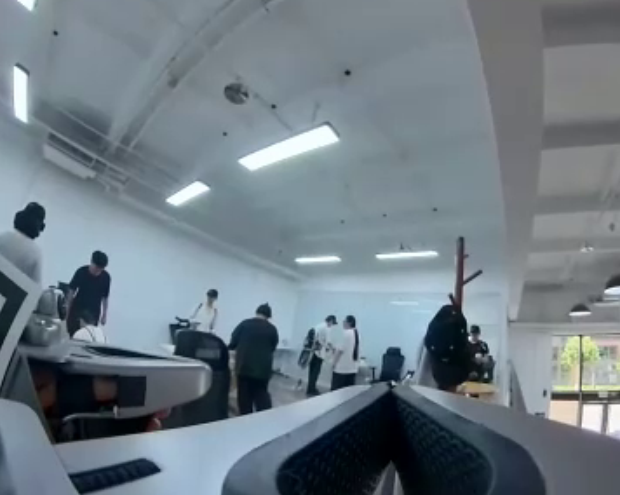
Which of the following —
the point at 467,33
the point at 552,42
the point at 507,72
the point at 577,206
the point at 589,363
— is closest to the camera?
the point at 507,72

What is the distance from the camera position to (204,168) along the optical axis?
431.6 centimetres

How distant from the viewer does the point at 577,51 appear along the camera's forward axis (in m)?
1.131

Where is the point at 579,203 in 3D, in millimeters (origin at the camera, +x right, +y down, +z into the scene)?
(3890, -728, 2519)

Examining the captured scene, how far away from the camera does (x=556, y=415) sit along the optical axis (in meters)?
3.507

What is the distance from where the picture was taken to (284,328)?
19.942 ft

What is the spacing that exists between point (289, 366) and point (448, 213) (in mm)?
4525

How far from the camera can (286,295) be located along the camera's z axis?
6305 mm

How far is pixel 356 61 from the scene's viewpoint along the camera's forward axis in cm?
209.5

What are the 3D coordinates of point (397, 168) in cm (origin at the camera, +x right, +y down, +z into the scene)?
(114.9, -109.6, 333.1)

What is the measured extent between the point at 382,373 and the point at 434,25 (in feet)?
17.407

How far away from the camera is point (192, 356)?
3.639 feet

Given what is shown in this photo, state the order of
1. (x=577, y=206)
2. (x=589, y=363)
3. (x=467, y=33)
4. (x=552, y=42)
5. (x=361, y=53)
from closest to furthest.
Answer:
(x=552, y=42)
(x=467, y=33)
(x=361, y=53)
(x=577, y=206)
(x=589, y=363)

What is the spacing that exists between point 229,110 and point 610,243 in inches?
250.44

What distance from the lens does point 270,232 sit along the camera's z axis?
5.992 m

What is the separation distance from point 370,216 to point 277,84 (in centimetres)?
286.0

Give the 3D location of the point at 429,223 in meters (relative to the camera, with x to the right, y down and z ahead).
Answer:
(2.157, -0.450, 4.434)

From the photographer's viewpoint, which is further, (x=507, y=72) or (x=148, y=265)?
(x=148, y=265)

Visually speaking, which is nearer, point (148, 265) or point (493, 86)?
point (493, 86)

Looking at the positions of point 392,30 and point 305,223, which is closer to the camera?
point 392,30

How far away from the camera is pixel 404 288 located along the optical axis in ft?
16.747

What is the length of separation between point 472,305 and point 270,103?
4.909 metres

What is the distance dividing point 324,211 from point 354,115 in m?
2.362
